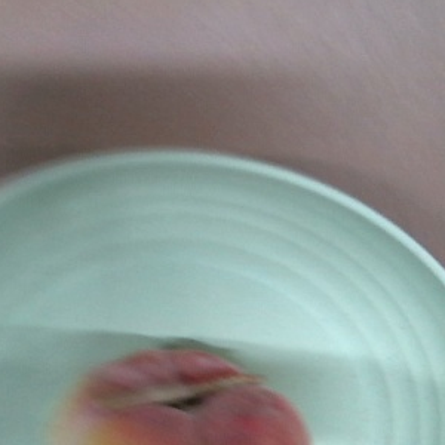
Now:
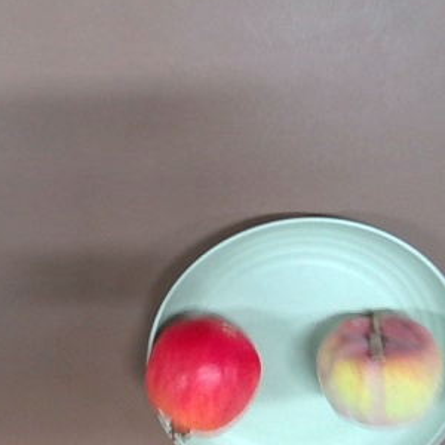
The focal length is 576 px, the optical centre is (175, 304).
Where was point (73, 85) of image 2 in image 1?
out of view
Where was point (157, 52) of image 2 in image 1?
out of view
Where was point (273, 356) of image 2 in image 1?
out of view
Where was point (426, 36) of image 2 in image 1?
out of view
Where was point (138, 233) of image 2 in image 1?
out of view
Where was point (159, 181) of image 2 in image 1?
out of view
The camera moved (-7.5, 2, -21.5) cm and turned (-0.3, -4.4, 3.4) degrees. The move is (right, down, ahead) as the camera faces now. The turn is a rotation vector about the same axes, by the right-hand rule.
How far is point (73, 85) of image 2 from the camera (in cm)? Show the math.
In image 1: out of view, so can't triangulate
Estimated depth ≈ 38.6 cm
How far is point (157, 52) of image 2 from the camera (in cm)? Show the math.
In image 1: out of view, so can't triangulate
Estimated depth ≈ 37.2 cm
